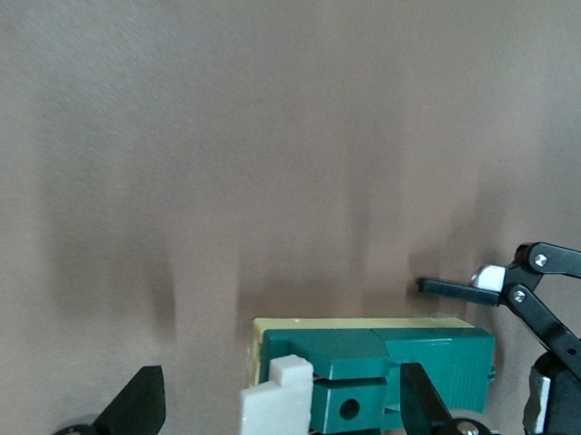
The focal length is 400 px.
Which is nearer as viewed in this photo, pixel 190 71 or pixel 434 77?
pixel 190 71

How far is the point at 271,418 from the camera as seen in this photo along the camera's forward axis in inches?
5.66

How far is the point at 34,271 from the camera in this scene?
6.30 inches

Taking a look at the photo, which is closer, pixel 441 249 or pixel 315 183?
pixel 315 183

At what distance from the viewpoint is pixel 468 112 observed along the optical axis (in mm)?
217

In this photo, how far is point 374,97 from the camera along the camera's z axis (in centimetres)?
19.9

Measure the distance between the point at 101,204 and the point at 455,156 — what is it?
177mm

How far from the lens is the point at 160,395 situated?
14.8cm

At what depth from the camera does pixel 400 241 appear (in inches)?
8.29

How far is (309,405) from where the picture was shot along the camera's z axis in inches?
5.85

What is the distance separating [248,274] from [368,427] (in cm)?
8.2

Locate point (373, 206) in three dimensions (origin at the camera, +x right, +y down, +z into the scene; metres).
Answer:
(0.042, -0.006, 0.204)

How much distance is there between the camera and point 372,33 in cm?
19.6

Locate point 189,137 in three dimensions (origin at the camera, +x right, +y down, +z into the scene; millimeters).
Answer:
(-43, -34, 174)

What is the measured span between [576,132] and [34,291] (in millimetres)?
304

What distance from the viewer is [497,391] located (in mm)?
243

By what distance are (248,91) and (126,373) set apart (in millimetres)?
133

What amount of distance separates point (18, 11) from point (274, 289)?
5.82 inches

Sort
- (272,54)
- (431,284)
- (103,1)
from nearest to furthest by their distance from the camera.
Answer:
(103,1) → (272,54) → (431,284)

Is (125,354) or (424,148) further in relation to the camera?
(424,148)

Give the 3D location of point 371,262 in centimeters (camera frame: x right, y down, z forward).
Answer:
(4.2, 2.3, 20.6)

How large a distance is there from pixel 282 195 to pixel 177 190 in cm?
4.7

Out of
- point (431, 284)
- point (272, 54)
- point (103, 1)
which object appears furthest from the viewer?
point (431, 284)
